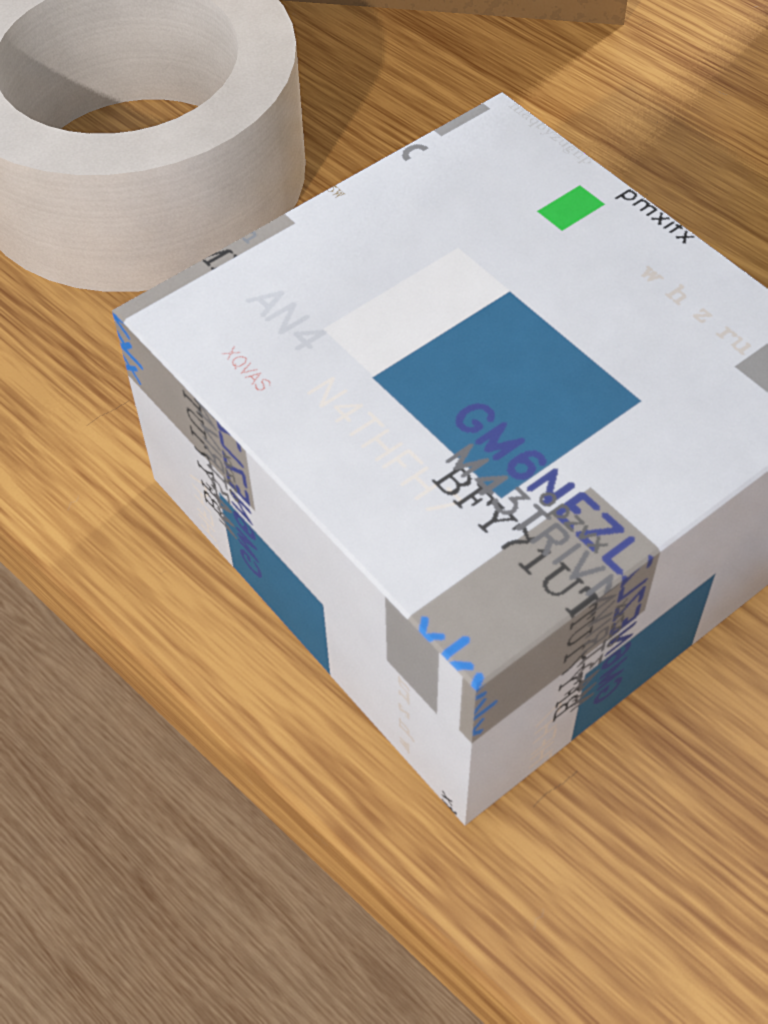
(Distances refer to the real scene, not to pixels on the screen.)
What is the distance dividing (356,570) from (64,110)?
0.856ft

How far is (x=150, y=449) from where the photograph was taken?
1.264ft

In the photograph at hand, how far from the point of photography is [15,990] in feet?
4.057

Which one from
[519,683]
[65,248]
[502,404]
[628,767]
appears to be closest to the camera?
[519,683]

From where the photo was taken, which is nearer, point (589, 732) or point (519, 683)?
point (519, 683)

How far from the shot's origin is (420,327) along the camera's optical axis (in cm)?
33.7

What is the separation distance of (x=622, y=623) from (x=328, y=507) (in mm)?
71

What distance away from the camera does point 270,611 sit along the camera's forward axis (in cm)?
37.5

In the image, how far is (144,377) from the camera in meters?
0.351

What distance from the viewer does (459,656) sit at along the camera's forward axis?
0.285 metres

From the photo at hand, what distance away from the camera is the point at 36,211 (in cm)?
42.1

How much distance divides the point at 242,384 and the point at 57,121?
0.206m

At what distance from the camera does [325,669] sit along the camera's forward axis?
36.3 cm

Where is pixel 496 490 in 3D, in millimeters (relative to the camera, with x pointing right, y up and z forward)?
(25, 5, 309)

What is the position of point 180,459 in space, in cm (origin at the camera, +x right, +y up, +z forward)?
(-5.3, 1.4, 36.6)

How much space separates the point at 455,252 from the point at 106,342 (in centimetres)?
13.1

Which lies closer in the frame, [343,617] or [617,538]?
[617,538]
